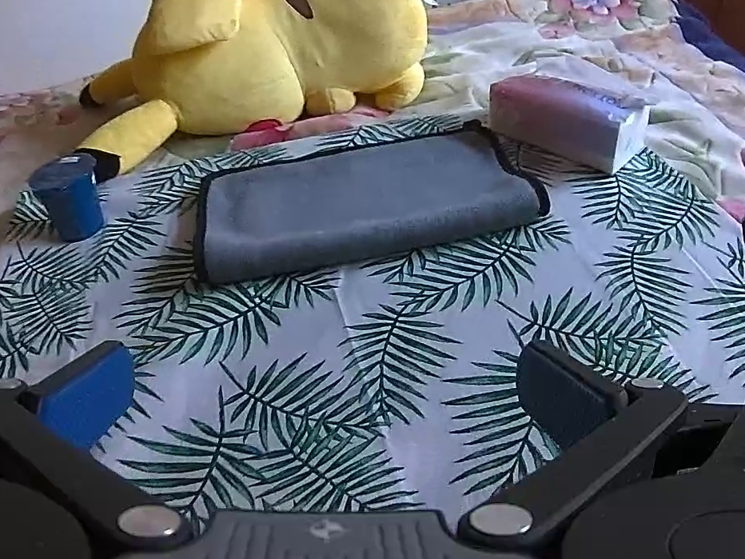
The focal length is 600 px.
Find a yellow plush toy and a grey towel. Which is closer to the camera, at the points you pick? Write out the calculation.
Yellow plush toy: pixel (276, 38), depth ≈ 71.0 cm
Grey towel: pixel (364, 203), depth ≈ 50.8 cm
Compare the depths: 50.8 < 71.0
Closer to the camera: grey towel
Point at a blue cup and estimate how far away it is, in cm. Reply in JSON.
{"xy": [70, 194], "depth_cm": 51.3}
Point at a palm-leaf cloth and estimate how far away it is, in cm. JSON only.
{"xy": [388, 359], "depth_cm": 37.9}
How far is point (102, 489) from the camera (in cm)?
6.5
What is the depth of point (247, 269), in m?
0.456
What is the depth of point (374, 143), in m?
0.620
